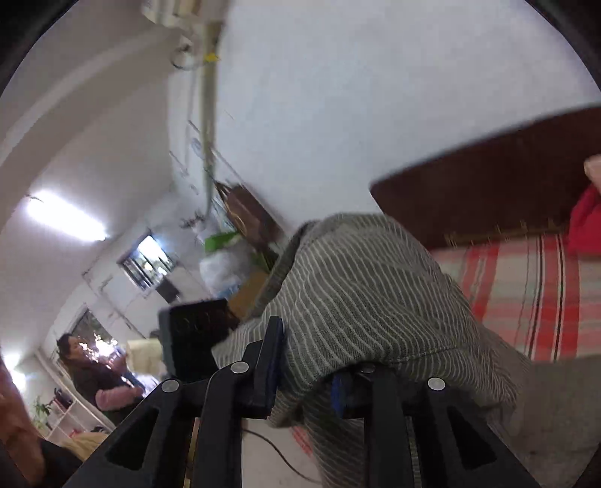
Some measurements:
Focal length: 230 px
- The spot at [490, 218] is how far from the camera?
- 393 millimetres
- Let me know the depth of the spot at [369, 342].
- 79 millimetres
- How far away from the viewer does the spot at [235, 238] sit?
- 1472 millimetres
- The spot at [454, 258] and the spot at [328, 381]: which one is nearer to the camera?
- the spot at [328, 381]
